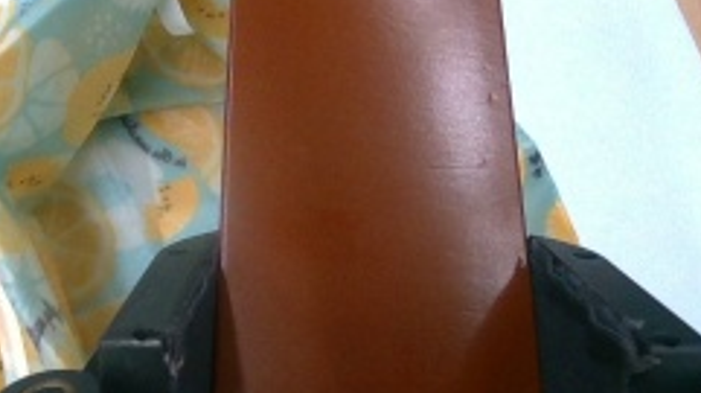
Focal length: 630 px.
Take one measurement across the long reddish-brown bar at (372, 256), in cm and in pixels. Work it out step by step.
Real size ≈ 4.1 cm
Opposite edges: (225, 256), (525, 256)
Size in pixels = 525 - 225 = 300 px
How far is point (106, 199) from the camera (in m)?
0.24
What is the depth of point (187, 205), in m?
0.25
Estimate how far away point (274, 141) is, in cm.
9.3
